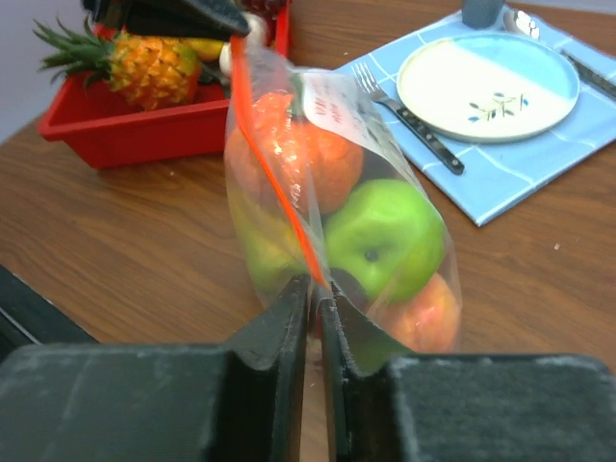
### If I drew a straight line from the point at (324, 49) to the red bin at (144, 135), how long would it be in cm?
Approximately 30.2 cm.

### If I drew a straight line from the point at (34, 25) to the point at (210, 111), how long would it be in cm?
Approximately 39.4 cm.

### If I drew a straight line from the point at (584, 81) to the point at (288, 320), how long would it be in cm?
Approximately 51.7 cm.

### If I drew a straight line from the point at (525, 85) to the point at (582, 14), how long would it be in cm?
Approximately 19.7 cm.

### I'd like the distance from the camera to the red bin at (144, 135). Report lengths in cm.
Approximately 43.7 cm.

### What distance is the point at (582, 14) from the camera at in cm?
Approximately 52.8 cm.

